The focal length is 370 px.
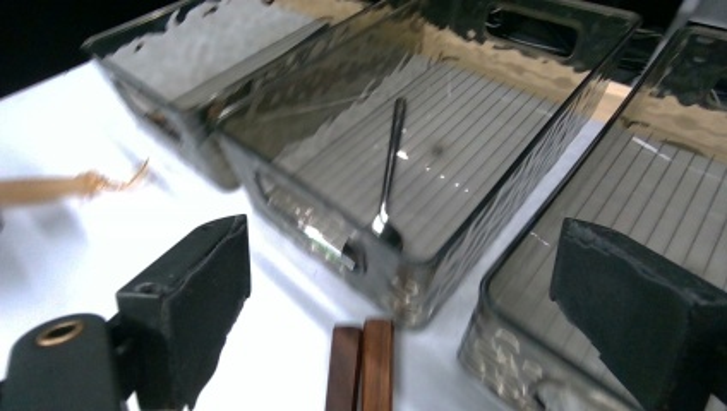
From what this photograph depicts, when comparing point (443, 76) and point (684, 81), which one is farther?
point (443, 76)

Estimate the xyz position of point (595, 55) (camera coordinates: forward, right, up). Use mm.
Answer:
(289, 182, 117)

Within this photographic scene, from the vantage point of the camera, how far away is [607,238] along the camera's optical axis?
0.262ft

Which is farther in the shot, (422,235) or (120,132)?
(120,132)

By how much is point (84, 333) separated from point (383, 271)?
0.415 ft

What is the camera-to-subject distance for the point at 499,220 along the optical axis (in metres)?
0.210

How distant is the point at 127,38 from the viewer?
315 millimetres

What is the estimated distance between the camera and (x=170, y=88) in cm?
36.0

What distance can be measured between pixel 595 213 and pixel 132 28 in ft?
1.276

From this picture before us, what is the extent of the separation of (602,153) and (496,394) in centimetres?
19.9

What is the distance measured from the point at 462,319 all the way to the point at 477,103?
200 millimetres

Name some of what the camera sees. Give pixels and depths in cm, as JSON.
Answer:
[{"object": "brown handles", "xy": [362, 363], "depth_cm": 18.9}]

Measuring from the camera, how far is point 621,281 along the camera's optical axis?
73 millimetres

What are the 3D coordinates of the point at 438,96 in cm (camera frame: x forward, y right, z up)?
(33.8, 6.8, 9.9)

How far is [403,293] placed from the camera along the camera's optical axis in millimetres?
174

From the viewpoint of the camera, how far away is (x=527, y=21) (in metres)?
0.311

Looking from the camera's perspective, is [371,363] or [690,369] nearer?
[690,369]

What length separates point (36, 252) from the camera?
263mm
